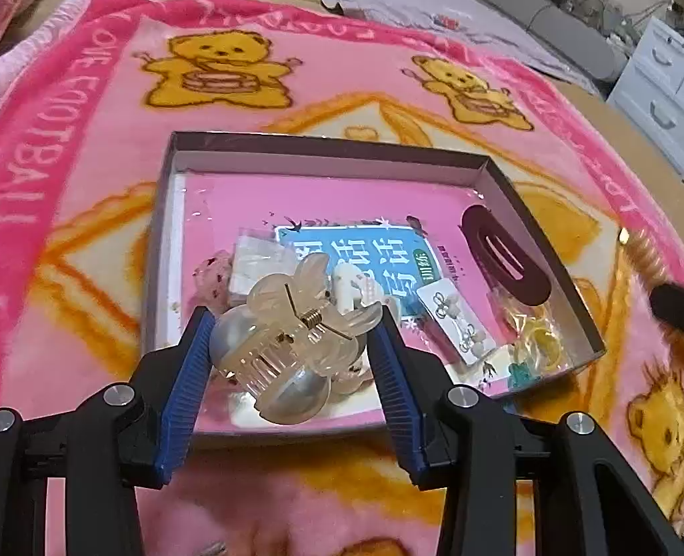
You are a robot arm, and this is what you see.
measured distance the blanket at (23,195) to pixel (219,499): 0.26 m
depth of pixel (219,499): 0.18 m
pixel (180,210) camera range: 0.28 m
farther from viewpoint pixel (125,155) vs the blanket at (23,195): pixel (125,155)
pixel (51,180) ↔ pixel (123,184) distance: 0.07 m
